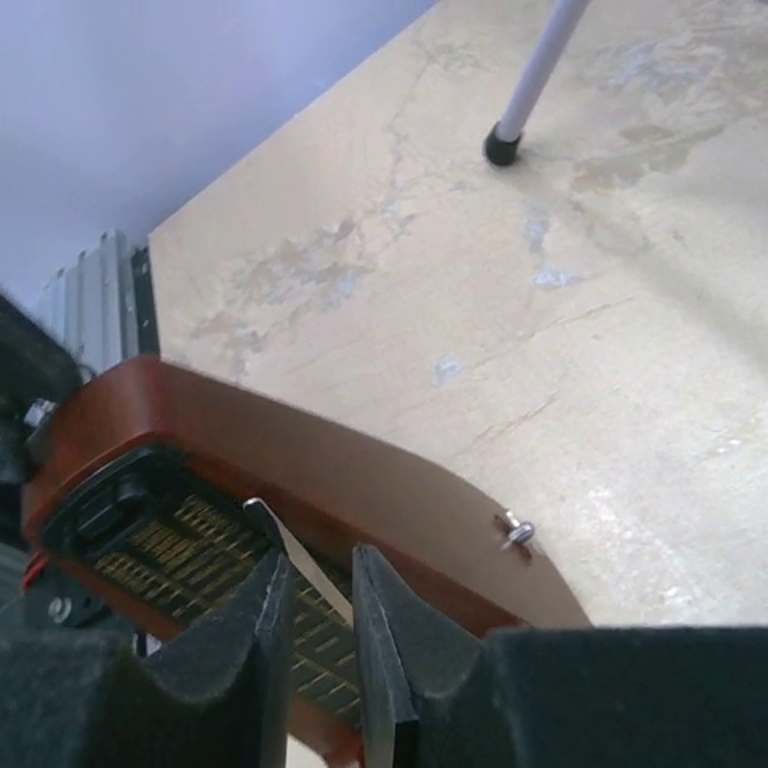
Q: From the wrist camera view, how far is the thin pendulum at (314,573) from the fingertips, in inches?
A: Approximately 0.6 in
